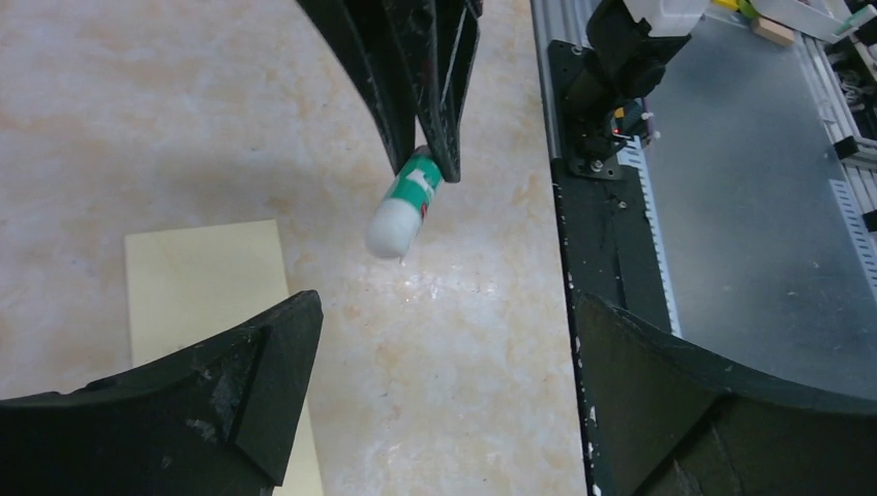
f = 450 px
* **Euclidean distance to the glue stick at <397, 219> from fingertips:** 4 cm
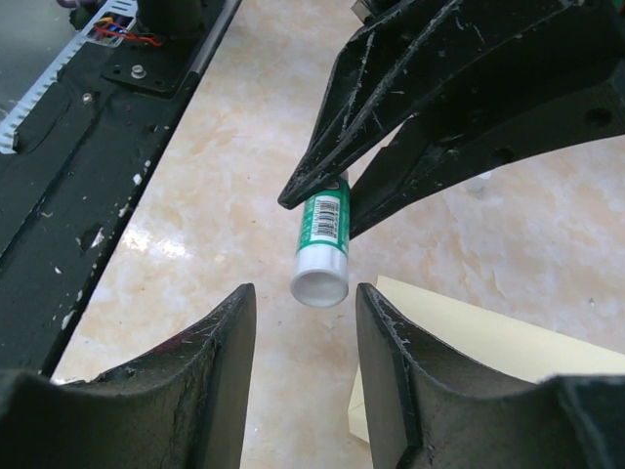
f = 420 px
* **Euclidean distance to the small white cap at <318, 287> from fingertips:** 1 cm
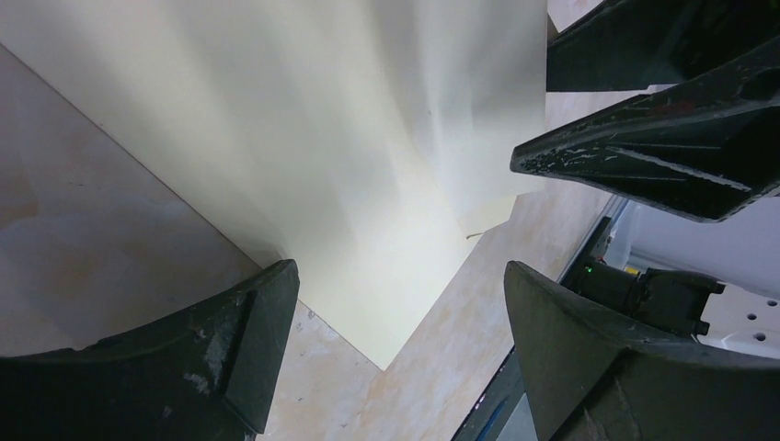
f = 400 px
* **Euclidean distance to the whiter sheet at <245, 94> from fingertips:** 8 cm
